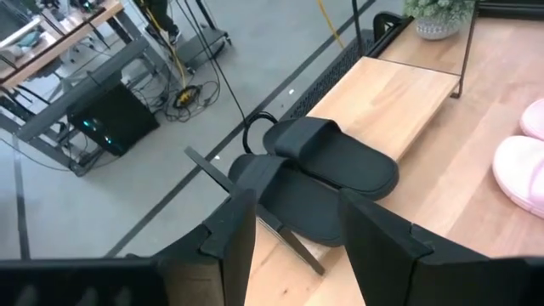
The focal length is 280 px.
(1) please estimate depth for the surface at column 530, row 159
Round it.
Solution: about 0.36 m
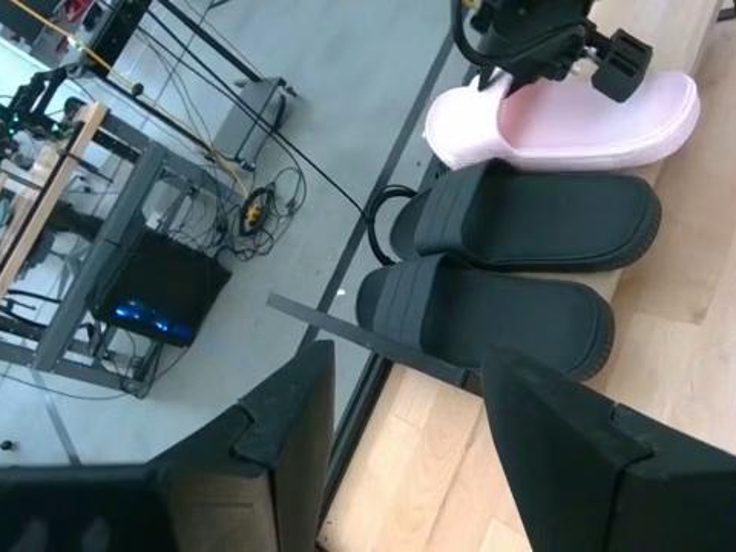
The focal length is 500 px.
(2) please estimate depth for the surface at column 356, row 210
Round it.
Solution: about 2.03 m
